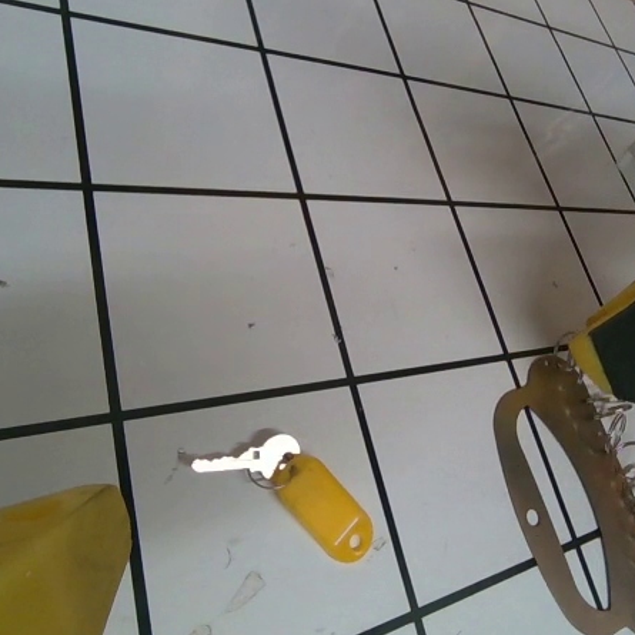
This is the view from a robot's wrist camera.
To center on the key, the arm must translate left.
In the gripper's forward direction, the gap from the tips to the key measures 10.1 cm.
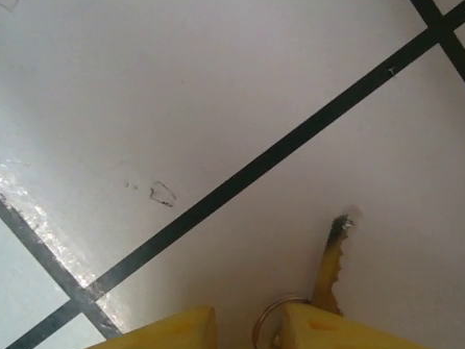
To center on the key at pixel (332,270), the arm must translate right.
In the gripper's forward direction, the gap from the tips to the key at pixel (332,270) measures 0.7 cm.
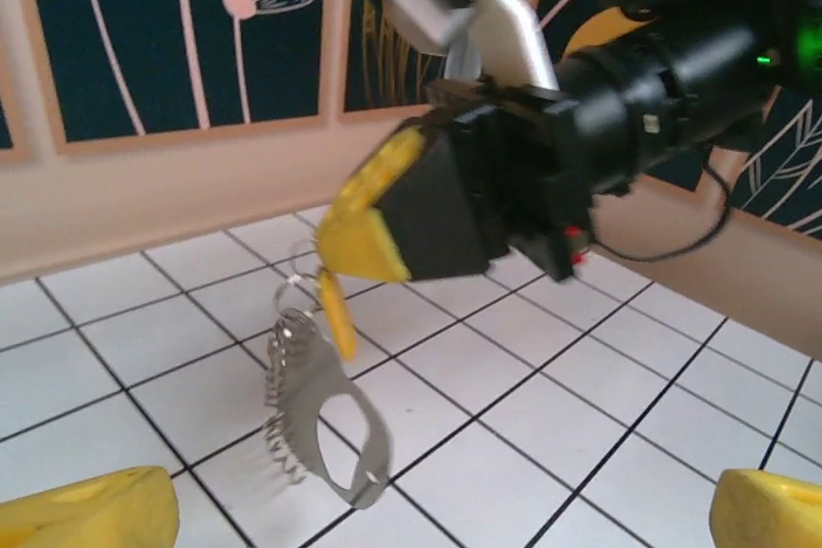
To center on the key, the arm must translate left.
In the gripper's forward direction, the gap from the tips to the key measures 14.0 cm.
